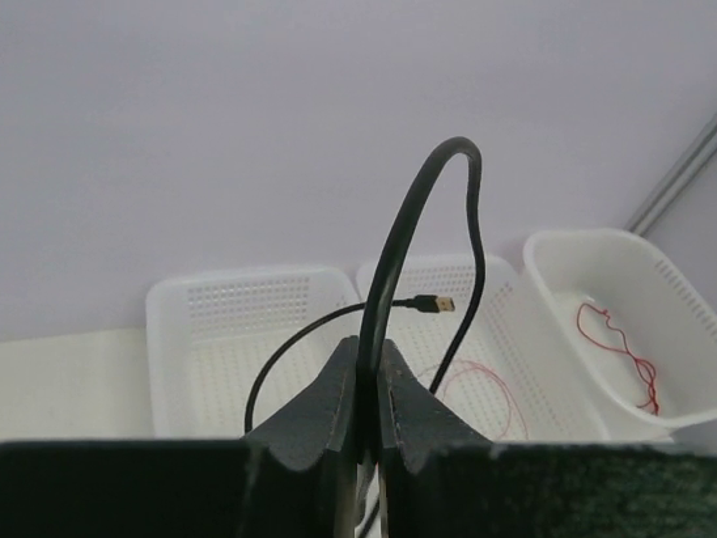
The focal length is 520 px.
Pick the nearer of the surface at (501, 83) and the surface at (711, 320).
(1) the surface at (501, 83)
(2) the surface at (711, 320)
1
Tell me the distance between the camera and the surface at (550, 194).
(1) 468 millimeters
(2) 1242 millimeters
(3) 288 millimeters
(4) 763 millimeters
4
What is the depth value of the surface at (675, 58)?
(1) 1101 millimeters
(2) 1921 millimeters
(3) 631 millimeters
3
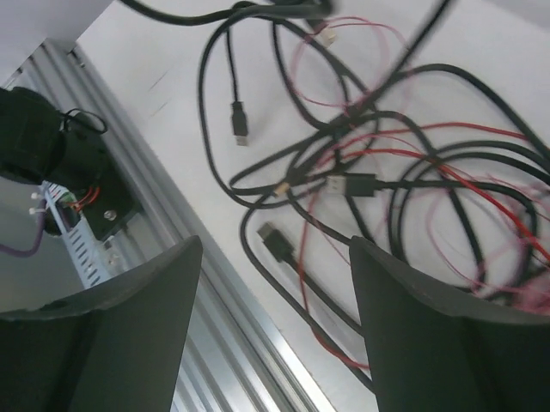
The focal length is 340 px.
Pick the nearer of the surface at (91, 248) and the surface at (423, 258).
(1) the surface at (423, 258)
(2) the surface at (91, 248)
1
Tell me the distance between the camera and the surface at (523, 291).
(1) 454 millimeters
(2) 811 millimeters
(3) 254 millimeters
3
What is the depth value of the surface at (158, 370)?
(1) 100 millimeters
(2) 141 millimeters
1
